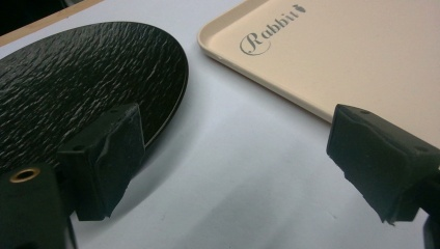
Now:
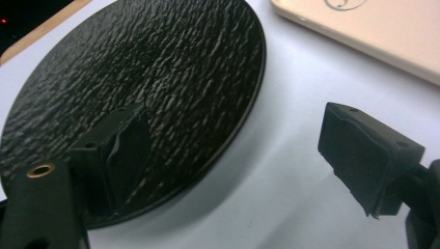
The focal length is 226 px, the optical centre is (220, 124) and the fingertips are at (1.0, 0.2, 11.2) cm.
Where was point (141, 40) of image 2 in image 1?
[86, 66]
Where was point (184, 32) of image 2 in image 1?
[126, 61]
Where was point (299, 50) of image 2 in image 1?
[218, 81]
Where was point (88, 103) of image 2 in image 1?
[23, 117]
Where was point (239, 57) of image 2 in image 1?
[167, 82]
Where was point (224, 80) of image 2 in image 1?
[153, 100]
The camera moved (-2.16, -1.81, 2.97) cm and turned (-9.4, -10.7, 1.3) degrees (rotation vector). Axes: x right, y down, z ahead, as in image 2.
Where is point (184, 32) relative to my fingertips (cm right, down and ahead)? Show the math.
Match in image 1: (126, 61)
Lens distortion: small
With the camera's turn undone = (126, 61) rotated by (9.4, 10.7, -1.3) degrees = (167, 26)
Shift in x = 167 - 184 = -17 px
Pixels from centre = 167 - 220 = -53 px
Depth = (focal length * move right - pixels from centre * move ahead) / shift = (226 * (-2.16) - (-53) * 2.97) / (-17) = (-488.16 - (-157.41)) / (-17) = -330.75 / (-17) = 19.5 cm
Right of the camera = (x - centre x) * depth / focal length = (184 - 220) * 19.5 / 226 = -3.1 cm
Down from the camera = (y - centre y) * depth / focal length = (32 - 124) * 19.5 / 226 = -7.9 cm
Offset = (right, down, depth) - fingertips = (-3.1, -7.9, 19.5) - (1.0, 0.2, 11.2) = (-4.1, -8.1, 8.3) cm
Would the fingertips close on that exact spot? no
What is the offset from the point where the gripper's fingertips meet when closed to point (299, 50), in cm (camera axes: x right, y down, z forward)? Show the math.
Match in image 1: (218, 81)
Lens distortion: small
With the camera's turn undone = (218, 81) rotated by (9.4, 10.7, -1.3) degrees = (260, 39)
Shift in x = 260 - 299 = -39 px
Pixels from centre = 260 - 220 = 40 px
Depth = (focal length * move right - pixels from centre * move ahead) / shift = (226 * (-2.16) - 40 * 2.97) / (-39) = (-488.16 - 118.8) / (-39) = -606.96 / (-39) = 15.6 cm
Right of the camera = (x - centre x) * depth / focal length = (299 - 220) * 15.6 / 226 = 5.5 cm
Down from the camera = (y - centre y) * depth / focal length = (50 - 124) * 15.6 / 226 = -5.1 cm
Offset = (right, down, depth) - fingertips = (5.5, -5.1, 15.6) - (1.0, 0.2, 11.2) = (4.5, -5.3, 4.4) cm
Would the fingertips close on that exact spot? no
